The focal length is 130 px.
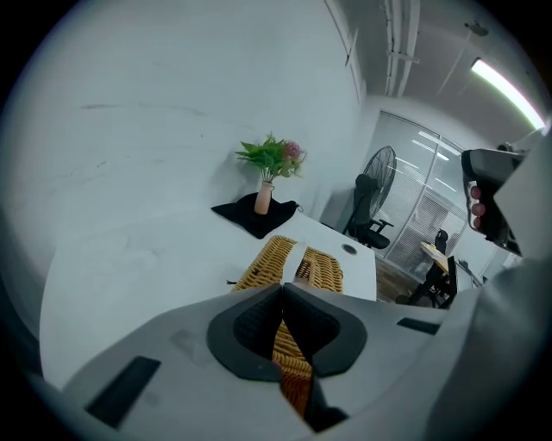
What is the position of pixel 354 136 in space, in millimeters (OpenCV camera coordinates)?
(1307, -1420, 1800)

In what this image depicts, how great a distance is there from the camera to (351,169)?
6.540 ft

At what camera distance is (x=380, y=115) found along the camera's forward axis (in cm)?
147.5

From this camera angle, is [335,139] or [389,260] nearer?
[335,139]

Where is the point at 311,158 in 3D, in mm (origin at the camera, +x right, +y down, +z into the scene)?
(262, -473, 938)

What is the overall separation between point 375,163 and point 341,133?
609mm

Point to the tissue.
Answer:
(293, 256)

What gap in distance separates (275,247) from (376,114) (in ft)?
9.10

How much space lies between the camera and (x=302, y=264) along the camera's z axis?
0.613 feet

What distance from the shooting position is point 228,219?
41.8 cm

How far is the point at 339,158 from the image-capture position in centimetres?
156.2

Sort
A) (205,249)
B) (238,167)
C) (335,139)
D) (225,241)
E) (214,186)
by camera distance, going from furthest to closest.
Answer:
(335,139)
(238,167)
(214,186)
(225,241)
(205,249)

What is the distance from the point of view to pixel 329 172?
4.814 ft

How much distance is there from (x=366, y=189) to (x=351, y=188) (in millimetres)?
1113

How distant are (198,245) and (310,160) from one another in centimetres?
94.9

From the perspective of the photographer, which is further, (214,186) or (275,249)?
(214,186)

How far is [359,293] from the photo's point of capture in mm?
274

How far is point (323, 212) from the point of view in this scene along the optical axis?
7.521ft
